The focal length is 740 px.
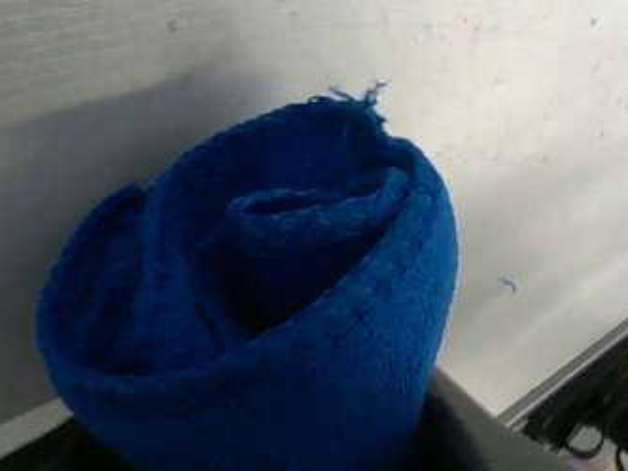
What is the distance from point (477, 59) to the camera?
0.172m

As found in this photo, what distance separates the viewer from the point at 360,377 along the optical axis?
0.095m

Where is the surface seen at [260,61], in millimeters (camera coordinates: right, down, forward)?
(-9, -30, 127)

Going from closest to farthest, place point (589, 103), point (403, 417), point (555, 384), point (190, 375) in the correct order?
1. point (190, 375)
2. point (403, 417)
3. point (589, 103)
4. point (555, 384)

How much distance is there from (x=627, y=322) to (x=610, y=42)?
327 mm

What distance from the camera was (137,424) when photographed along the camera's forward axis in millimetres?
88

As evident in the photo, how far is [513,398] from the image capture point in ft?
1.356

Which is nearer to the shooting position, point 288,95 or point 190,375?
point 190,375

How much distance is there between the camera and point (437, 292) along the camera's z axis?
10.4 centimetres

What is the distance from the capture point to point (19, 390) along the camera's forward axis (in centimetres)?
13.7

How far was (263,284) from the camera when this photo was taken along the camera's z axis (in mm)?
104

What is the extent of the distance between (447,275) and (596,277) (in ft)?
0.949

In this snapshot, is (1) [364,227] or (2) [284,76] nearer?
(1) [364,227]

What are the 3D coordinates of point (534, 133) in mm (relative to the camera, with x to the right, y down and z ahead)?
(65, -30, 217)

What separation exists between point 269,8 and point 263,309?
5.0cm

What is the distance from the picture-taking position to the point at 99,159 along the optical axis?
0.383 feet

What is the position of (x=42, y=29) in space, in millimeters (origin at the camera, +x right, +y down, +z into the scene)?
(-36, -27, 97)

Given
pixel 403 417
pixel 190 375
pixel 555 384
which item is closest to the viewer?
pixel 190 375

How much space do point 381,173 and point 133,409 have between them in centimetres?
4.9

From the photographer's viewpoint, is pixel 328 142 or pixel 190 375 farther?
pixel 328 142

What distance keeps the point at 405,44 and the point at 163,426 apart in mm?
95

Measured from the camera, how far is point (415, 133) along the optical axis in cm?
17.3

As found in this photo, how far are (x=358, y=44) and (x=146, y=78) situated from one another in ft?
0.149
